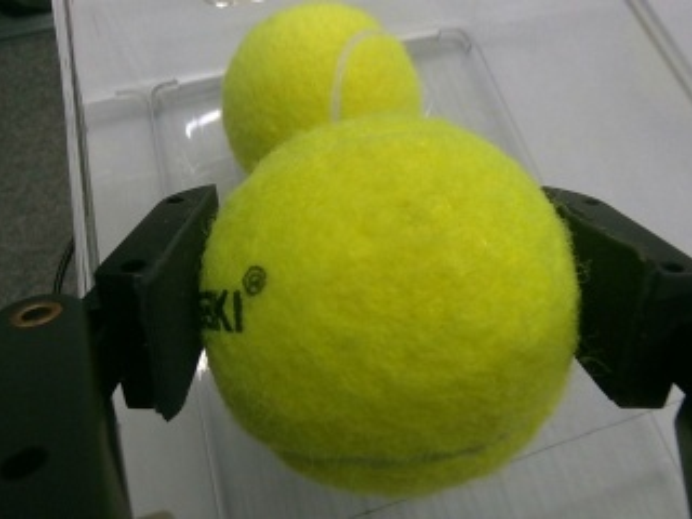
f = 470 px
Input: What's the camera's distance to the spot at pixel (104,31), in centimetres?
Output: Approximately 20.6 centimetres.
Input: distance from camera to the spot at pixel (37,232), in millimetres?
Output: The camera is 899 millimetres from the spot at pixel (37,232).
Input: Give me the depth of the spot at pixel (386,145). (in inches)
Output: 3.1 inches.
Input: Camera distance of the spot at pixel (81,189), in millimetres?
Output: Maybe 179 millimetres.
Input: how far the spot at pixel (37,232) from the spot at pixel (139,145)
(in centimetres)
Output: 87.5 centimetres or so.
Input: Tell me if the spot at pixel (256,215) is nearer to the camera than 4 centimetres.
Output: No
